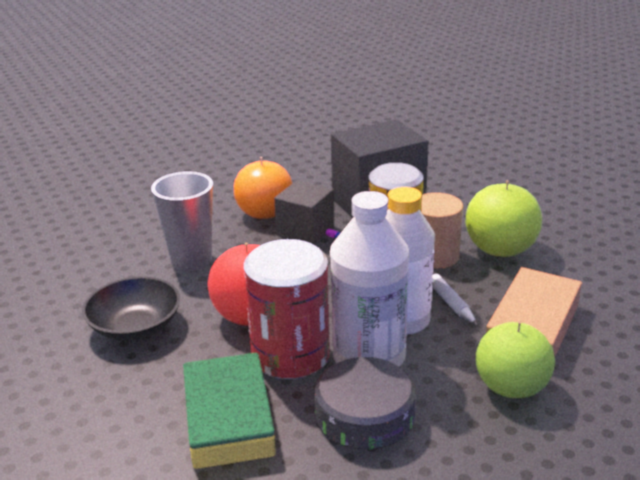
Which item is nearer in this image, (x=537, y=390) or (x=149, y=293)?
(x=537, y=390)

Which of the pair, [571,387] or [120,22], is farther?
[120,22]

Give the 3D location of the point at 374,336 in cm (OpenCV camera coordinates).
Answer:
(4.9, 8.6, 73.2)

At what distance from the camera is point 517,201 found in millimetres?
884

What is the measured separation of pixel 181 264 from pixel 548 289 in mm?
393

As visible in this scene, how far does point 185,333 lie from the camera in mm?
819

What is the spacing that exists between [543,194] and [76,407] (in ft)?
2.065

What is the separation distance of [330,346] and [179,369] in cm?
14.5

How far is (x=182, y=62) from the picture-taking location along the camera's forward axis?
5.037ft

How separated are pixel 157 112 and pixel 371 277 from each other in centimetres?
73.5

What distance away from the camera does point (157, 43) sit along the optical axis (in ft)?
5.381

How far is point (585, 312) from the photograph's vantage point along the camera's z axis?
2.726ft

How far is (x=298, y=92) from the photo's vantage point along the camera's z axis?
4.544 ft

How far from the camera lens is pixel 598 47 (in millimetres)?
1545

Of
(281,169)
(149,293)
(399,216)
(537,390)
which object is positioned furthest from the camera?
(281,169)

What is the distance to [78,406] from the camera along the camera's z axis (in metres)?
0.731

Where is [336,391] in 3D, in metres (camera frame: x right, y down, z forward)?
(0.014, 0.127, 0.687)

